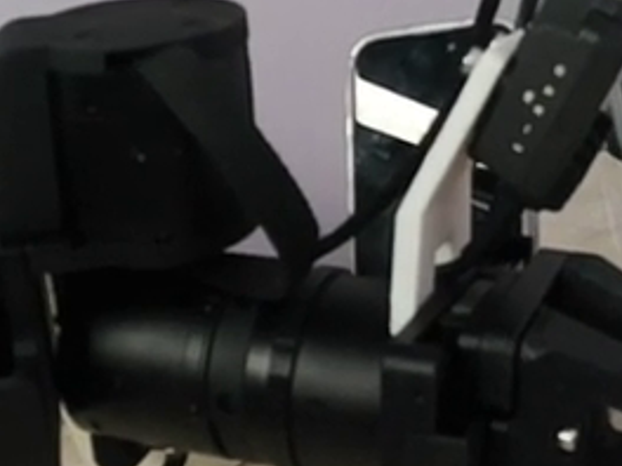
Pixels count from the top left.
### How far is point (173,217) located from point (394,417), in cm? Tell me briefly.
Roughly 7.7 cm.

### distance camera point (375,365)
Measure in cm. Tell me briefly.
29.4 cm.

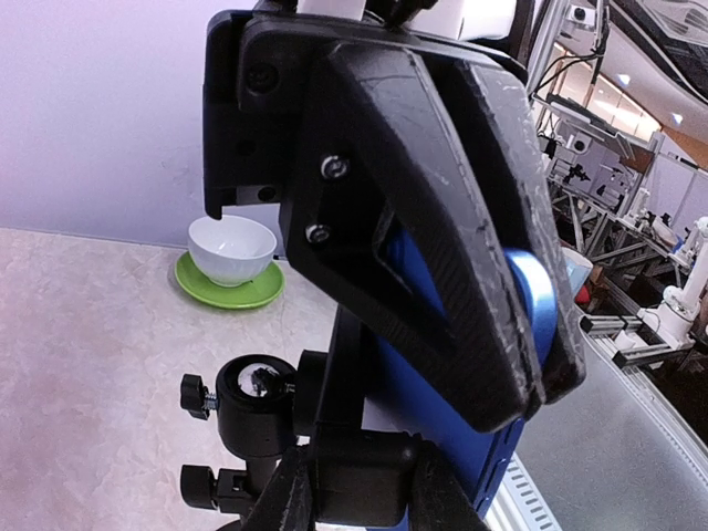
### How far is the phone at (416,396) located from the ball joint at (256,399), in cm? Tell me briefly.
Roughly 6.8 cm.

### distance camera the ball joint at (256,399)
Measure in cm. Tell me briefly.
13.6 cm.

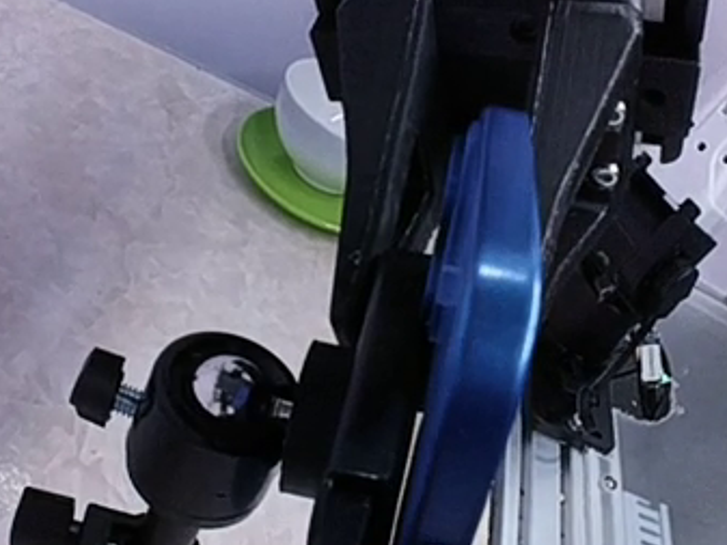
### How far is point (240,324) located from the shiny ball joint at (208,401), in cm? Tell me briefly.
Roughly 30.8 cm.

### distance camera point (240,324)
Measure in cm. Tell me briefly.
43.2 cm.

